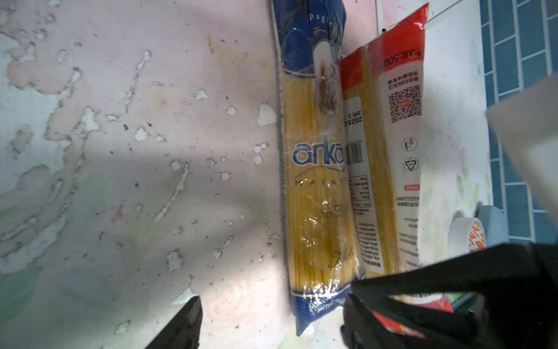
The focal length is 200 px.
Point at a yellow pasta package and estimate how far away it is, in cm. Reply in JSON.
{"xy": [309, 22], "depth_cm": 15.4}
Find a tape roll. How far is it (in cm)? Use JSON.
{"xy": [466, 239], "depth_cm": 32.4}
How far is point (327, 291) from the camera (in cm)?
14.9
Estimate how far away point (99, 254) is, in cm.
10.9
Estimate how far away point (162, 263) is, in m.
0.12
